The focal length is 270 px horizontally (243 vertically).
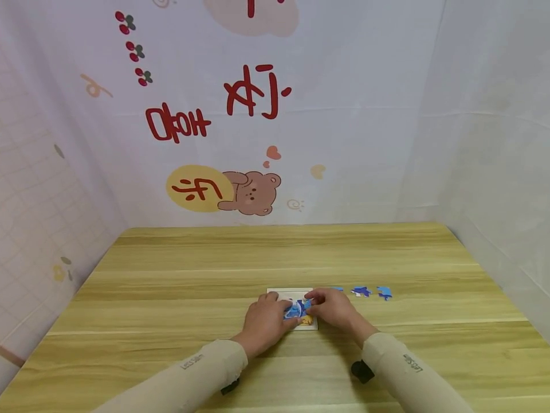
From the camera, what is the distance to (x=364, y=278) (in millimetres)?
657

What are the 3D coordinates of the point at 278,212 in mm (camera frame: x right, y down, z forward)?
(10, 19, 813)

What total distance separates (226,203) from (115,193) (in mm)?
287

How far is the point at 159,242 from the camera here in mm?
773

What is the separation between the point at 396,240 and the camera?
0.760 meters

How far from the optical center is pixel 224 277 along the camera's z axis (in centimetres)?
67.0

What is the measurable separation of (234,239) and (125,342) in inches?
13.99

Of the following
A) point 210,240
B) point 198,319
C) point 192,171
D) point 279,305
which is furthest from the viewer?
point 210,240

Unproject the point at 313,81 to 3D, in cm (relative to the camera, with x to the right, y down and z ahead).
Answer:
(8.4, -30.1, 57.3)

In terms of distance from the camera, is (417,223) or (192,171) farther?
(417,223)

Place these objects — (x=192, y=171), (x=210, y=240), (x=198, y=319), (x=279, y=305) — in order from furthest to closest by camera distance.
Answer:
(x=210, y=240)
(x=192, y=171)
(x=198, y=319)
(x=279, y=305)

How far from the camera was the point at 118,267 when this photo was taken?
0.703 meters

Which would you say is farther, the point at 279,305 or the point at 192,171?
the point at 192,171

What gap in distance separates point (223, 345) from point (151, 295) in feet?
1.028

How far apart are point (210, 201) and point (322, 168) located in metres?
0.331

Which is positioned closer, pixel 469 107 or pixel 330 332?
pixel 330 332

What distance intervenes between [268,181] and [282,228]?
18.1 cm

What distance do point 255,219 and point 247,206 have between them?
6.4cm

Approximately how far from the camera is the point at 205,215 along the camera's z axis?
0.805m

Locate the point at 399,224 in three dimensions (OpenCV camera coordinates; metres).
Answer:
(0.387, 0.062, 0.815)

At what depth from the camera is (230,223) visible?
0.833 meters

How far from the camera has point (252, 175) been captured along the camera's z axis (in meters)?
0.718

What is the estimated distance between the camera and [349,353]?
503 millimetres
